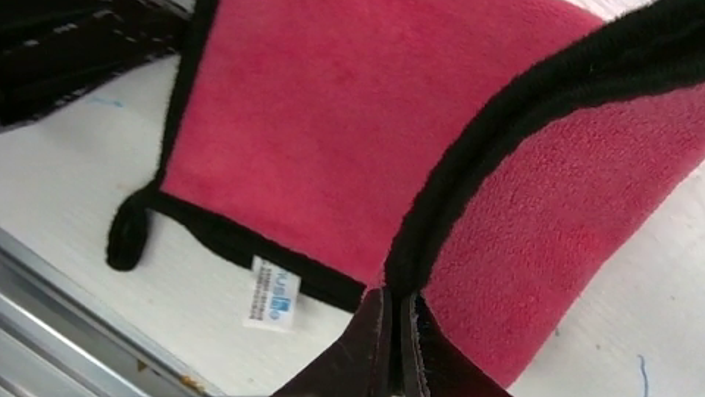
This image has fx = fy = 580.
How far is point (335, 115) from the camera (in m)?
0.22
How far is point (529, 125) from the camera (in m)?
0.14
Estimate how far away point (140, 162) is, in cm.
24.8
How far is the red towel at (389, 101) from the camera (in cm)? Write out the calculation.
Physical size ≈ 18.3 cm
Edge pixels: (192, 43), (673, 186)
Size in the image = √((673 − 192)² + (186 − 43)²) = 502 px
Distance from the camera = focal length × physical size ÷ size in the image = 580 × 18.3 ÷ 502 = 21.1 cm
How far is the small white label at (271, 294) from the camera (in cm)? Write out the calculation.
Physical size ≈ 1.8 cm
Edge pixels: (255, 292), (296, 299)
Size in the image = √((296 − 255)² + (299 − 292)²) = 42 px
Distance from the camera = focal length × physical size ÷ size in the image = 580 × 1.8 ÷ 42 = 24.9 cm
